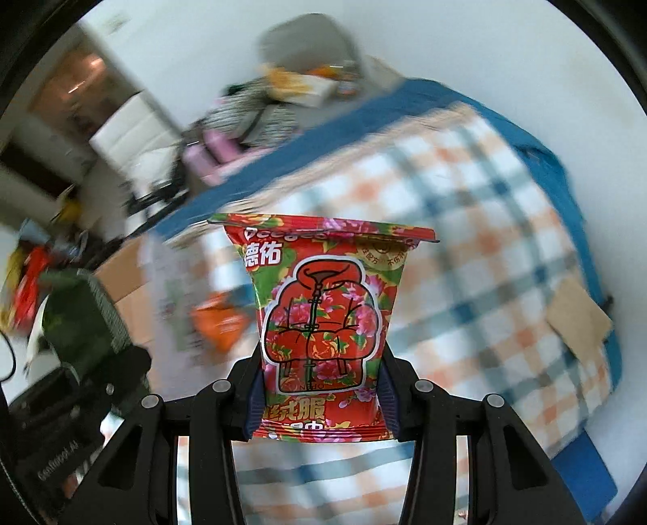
Operator: I need the actual distance from the orange packet at column 220, row 323 to the checked cloth at column 485, row 242, not the on-screen one. Give it in cm. No need to be exact. Leave out the unit.
Robot: 36
Operator: I need the actual distance from the surface at column 285, row 421 to the red floral wipes pack at column 324, row 315, not the on-screen one. Give it in cm. No need to be exact. Leave out the unit.
Robot: 5
Operator: I need the actual distance from the surface at column 334, row 410 to the surface at column 322, row 159, not the on-screen one. Give it in cm. No need to be exact. Leave out the unit.
Robot: 36
Operator: I need the actual distance from the surface at column 138, row 285 to the surface at column 200, row 222, not the on-screen one. Give it in cm. No need to be exact. Leave out the unit.
Robot: 18
Operator: I need the actual distance from the surface at column 349, row 391 to the surface at column 191, row 158, not the on-screen one. Give it in cm. No need to be exact. Leave out the unit.
Robot: 112
Operator: Of the checked cloth at column 485, row 242 and the surface at column 200, row 222, which sits deeper in the scene?
Robot: surface at column 200, row 222
Operator: Estimate the distance from the camera to the orange packet at column 220, row 323. Give it in cm. No need to be exact. Leave out the unit.
Robot: 29
Operator: Next: the surface at column 285, row 421 or the surface at column 191, row 158, which is closer to the camera?
Robot: surface at column 285, row 421
